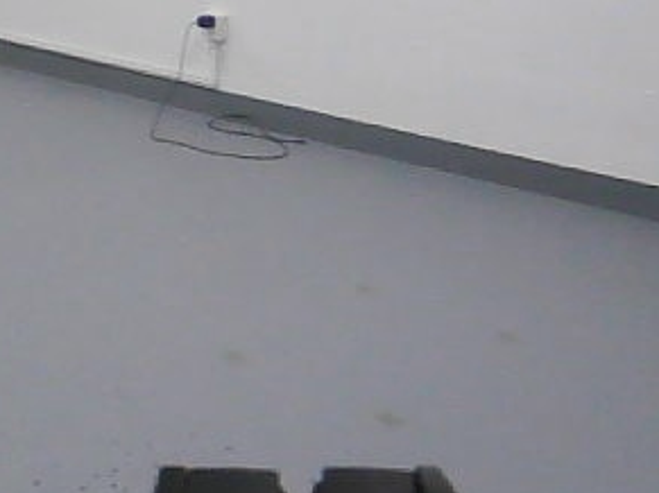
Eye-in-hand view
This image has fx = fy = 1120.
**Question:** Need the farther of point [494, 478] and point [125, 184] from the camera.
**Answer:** point [125, 184]

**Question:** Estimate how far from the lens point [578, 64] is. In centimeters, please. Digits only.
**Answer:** 314

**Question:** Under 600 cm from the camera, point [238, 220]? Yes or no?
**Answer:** yes

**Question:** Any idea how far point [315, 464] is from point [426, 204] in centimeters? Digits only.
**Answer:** 145

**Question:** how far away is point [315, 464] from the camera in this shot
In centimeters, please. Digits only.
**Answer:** 177

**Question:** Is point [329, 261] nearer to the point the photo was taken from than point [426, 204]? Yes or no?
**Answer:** yes

